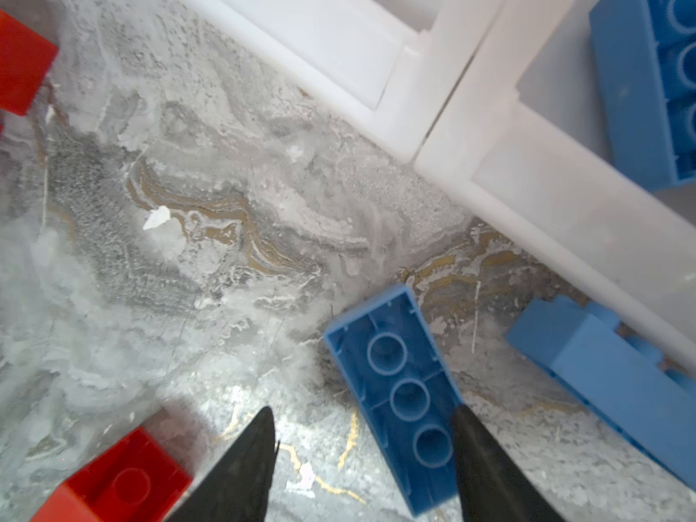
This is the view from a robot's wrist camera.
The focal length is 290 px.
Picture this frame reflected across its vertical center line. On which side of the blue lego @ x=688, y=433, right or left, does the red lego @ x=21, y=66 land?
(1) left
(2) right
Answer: 2
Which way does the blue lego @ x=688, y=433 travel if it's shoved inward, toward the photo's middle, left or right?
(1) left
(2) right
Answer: 1
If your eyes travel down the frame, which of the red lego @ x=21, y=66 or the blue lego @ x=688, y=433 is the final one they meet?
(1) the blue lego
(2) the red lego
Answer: 1
